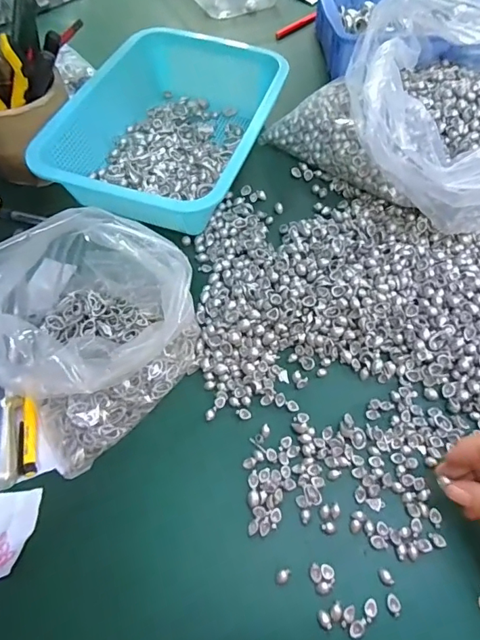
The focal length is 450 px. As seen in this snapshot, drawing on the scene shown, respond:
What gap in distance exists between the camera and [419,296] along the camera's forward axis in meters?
0.406

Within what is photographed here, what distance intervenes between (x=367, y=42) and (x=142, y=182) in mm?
274

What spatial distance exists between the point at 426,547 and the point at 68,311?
12.59 inches

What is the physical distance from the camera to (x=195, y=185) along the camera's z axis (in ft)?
1.582

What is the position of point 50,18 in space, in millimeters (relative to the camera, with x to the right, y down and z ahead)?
(-288, -460, 669)

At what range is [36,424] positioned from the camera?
368 mm

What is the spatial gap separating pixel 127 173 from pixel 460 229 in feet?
1.164

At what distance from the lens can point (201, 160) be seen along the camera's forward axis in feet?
1.641

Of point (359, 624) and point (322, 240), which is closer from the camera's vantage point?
point (359, 624)

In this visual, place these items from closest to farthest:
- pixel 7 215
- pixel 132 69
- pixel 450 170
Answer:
pixel 450 170, pixel 7 215, pixel 132 69

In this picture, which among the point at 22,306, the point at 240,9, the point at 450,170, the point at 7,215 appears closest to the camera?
the point at 450,170

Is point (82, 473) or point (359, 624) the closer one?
point (359, 624)

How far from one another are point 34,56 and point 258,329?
33.2cm

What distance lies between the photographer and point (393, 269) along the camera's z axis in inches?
16.47

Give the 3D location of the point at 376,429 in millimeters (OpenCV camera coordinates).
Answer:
(108, 85, 357)

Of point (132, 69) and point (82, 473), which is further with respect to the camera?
point (132, 69)

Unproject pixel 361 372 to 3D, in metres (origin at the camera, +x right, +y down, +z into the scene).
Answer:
(0.104, 0.043, 0.381)

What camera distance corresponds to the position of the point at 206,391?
0.378m

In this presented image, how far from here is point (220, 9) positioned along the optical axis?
67.2 cm

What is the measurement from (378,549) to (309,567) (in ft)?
0.162

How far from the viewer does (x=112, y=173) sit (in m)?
0.491

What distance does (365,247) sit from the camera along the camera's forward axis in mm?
430

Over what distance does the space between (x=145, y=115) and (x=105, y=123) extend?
2.50 inches
